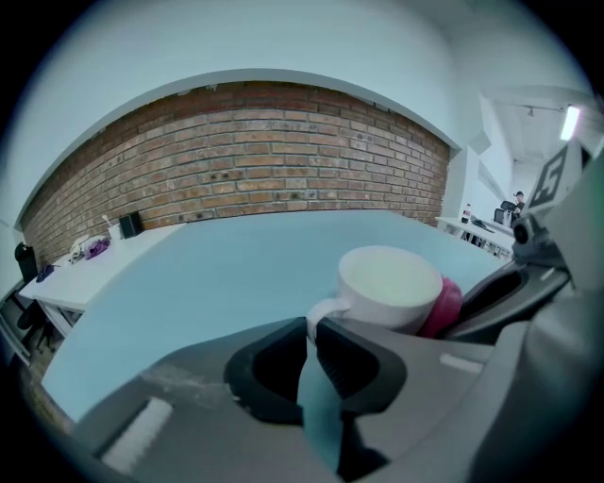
distance from camera to point (277, 191) in inches? Digits only.
25.9
depth of point (186, 253)
(Unit: inches) Digits only.
12.3
Would point (284, 168) be farther from the viewpoint than point (310, 271)? Answer yes or no.
Yes
